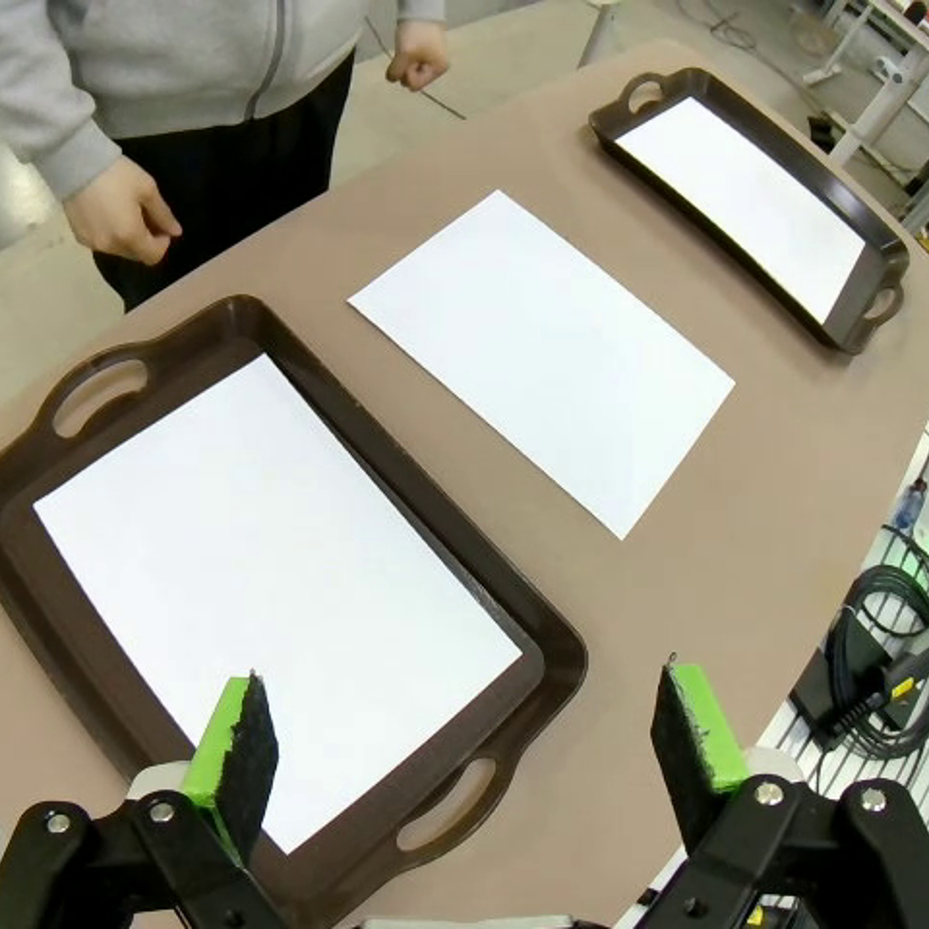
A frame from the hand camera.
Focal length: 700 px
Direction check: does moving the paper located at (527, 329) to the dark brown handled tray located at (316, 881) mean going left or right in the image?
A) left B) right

A

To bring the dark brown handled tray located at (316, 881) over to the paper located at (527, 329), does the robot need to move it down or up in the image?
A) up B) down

A

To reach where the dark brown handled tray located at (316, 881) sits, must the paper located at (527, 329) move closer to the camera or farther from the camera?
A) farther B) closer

B

